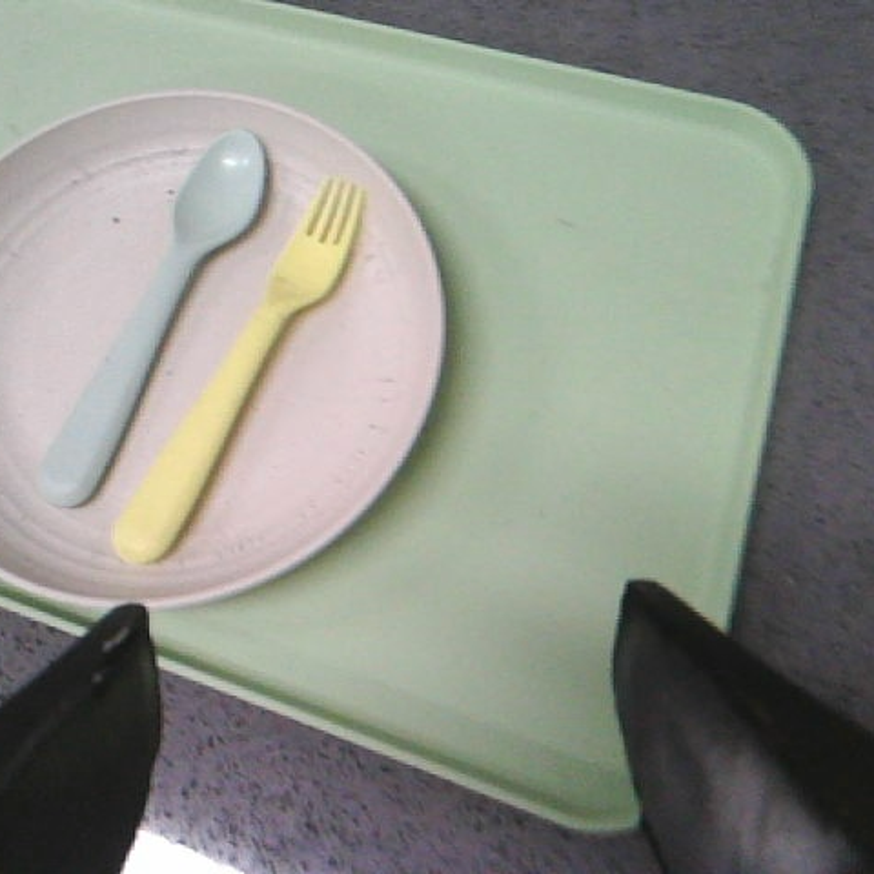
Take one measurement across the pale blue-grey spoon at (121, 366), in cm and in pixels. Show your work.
True size ~ 15.7 cm
Edges: (46, 494), (257, 136)
Size in pixels = sqrt((257 - 46)**2 + (494 - 136)**2) = 416 px
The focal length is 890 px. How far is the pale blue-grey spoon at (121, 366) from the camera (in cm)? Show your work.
Depth = focal length * true size / size in pixels = 890 * 15.7 / 416 = 33.6 cm
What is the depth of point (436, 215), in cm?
35.5
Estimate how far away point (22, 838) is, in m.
0.074
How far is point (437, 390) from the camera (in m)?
0.328
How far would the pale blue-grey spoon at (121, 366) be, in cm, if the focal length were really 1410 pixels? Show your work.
Depth = focal length * true size / size in pixels = 1410 * 15.7 / 416 = 53.2 cm
